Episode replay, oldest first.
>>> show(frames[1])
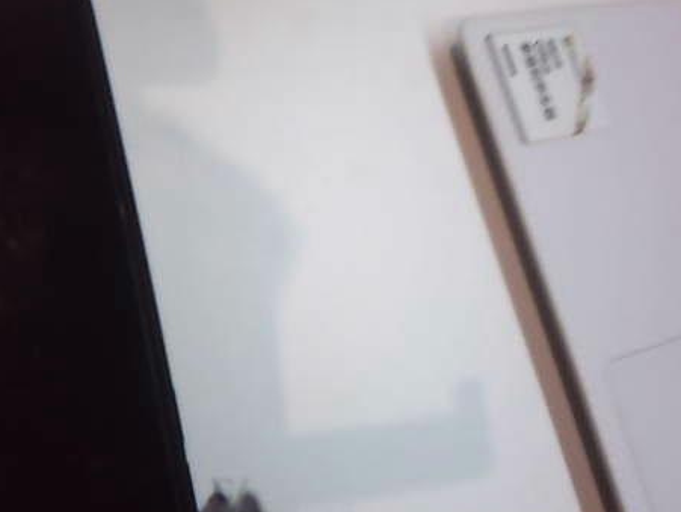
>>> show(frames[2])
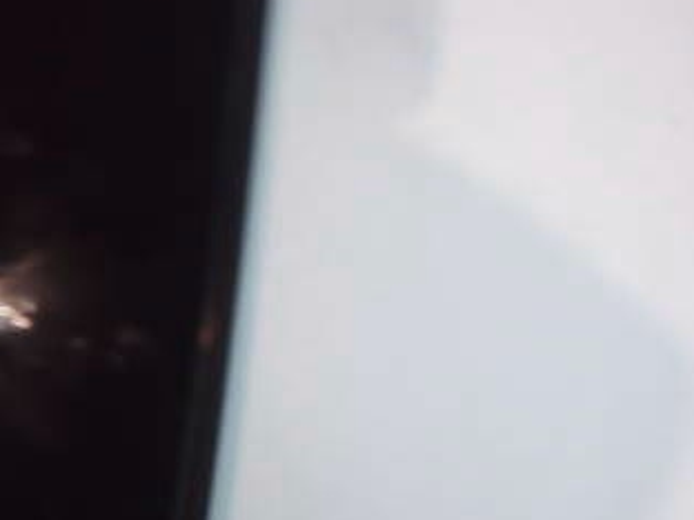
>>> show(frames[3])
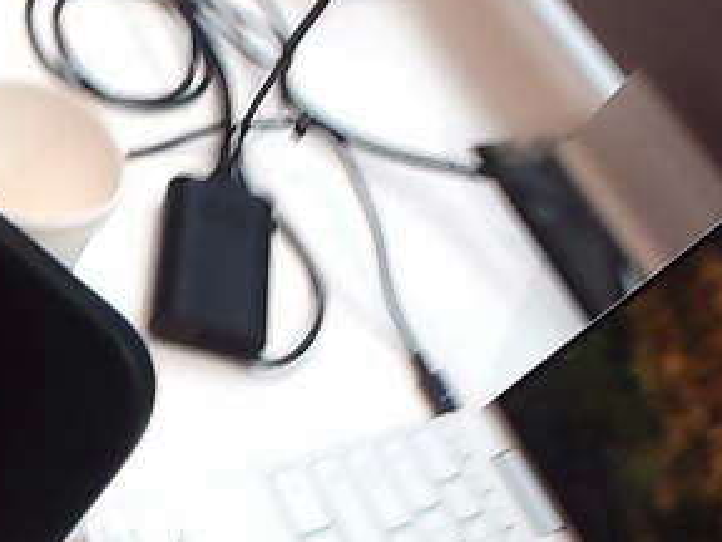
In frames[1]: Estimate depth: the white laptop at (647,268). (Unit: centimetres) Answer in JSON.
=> {"result_cm": 18.1}
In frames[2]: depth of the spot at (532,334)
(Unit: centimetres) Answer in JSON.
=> {"result_cm": 12.1}
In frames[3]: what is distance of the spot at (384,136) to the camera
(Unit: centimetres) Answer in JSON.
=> {"result_cm": 65.8}
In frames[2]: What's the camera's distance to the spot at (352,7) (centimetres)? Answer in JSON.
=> {"result_cm": 12.8}
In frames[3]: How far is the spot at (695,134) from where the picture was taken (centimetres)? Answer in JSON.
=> {"result_cm": 70.3}
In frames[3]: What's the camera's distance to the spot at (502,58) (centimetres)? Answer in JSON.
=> {"result_cm": 75.4}
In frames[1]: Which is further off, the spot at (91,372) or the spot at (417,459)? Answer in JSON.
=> {"result": "spot at (417,459)"}
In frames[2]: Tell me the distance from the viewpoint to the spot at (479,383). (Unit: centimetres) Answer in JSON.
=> {"result_cm": 11.8}
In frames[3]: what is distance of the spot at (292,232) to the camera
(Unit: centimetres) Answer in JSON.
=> {"result_cm": 57.5}
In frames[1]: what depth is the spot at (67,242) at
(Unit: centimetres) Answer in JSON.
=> {"result_cm": 12.6}
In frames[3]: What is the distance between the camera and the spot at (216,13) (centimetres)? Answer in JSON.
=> {"result_cm": 65.8}
